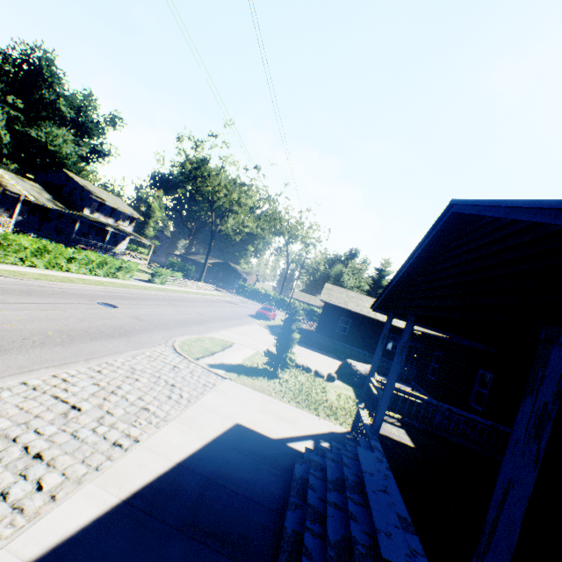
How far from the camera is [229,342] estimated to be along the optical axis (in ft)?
54.6

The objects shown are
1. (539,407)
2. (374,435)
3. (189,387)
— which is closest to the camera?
(539,407)

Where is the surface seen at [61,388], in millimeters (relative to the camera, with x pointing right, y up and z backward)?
(-5165, -2536, -6625)

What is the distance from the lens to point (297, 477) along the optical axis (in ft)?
19.7

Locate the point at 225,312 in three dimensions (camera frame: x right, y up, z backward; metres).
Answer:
(-5.78, -3.23, -29.14)

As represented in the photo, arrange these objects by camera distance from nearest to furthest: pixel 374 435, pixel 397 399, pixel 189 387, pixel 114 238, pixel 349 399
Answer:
pixel 374 435 → pixel 189 387 → pixel 349 399 → pixel 397 399 → pixel 114 238

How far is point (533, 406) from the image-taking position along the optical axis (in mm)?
2840

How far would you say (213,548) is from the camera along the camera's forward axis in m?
4.17

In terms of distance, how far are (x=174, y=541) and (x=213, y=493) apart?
3.85ft

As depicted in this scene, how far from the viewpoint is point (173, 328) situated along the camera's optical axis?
613 inches

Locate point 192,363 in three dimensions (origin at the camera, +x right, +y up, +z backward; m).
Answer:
(-3.51, -3.30, -11.16)

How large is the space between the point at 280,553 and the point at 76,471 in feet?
11.5

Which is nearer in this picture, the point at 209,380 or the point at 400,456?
the point at 400,456

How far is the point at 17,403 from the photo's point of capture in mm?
5641

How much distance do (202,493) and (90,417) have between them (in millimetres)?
2943

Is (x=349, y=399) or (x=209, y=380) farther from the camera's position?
(x=349, y=399)

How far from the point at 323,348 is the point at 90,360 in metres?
20.4

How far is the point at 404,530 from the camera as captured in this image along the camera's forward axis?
4301 millimetres

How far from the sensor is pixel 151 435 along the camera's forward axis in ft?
20.3

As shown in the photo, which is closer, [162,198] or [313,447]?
[313,447]

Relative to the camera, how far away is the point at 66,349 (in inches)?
344

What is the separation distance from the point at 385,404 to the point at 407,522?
10.9 ft

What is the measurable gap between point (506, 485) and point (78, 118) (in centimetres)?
7332
